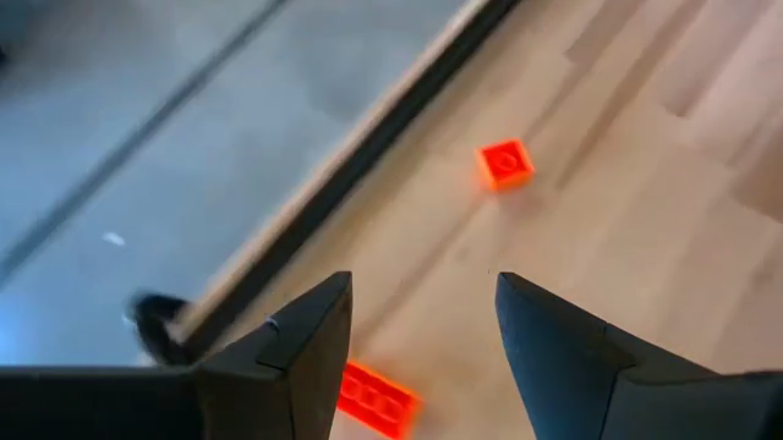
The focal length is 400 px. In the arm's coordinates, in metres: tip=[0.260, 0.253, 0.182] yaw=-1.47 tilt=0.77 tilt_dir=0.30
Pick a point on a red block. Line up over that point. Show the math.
Red block: pixel (373, 399)
Going straight down, the gripper lands at: (459, 352)
Gap right in the image ≈ -0.059 m
Gap up in the image ≈ -0.031 m
Image right, in the arm's axes = (cos(yaw), sin(yaw)) = (cos(-1.47), sin(-1.47)) = (0.101, -0.995)
Image up, in the arm's axes = (-sin(yaw), cos(yaw)) = (0.995, 0.101)
Move = gap right * image right + gap up * image up = -0.059 * (0.101, -0.995) + (-0.031) * (0.995, 0.101) = (-0.037, 0.056) m
New position = tip + move = (0.260, 0.253) + (-0.037, 0.056) = (0.223, 0.309) m
Length of the move = sqrt((-0.037)^2 + 0.056^2) = 0.067 m
Already lined up (within 0.02 m)? 0.067 >= 0.02, so no
